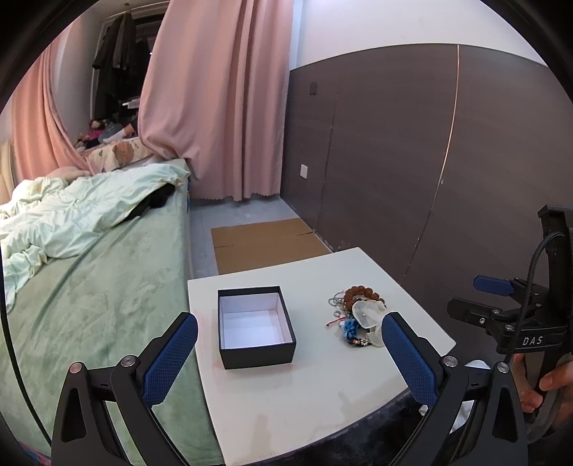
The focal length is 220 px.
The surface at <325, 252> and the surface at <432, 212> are 29.6 in apart.
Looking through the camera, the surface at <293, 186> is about 68.4 in away.
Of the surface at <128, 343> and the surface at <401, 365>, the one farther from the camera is the surface at <128, 343>.
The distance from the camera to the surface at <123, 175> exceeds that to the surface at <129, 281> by 16.2 in.
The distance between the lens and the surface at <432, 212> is 26.7 in.
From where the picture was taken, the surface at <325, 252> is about 53.1 in away.
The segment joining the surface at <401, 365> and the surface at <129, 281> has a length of 20.7 in.
